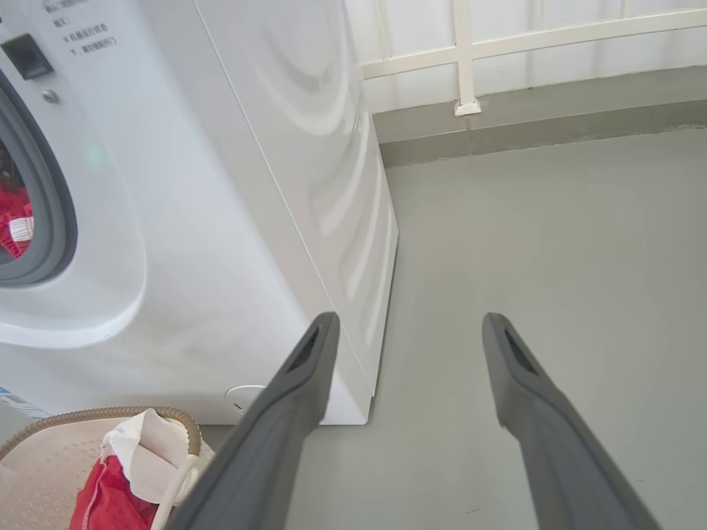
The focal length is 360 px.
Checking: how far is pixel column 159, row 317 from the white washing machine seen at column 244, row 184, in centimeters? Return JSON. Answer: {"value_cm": 17.8}
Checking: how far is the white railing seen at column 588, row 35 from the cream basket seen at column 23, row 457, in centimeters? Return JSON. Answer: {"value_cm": 138.4}
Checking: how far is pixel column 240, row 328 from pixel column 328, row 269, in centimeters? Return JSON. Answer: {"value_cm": 10.3}
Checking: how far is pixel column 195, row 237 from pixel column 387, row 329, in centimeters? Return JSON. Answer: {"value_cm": 38.8}
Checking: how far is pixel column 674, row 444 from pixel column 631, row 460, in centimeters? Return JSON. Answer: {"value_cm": 5.6}
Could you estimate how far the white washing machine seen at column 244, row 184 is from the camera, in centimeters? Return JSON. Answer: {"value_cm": 26.3}
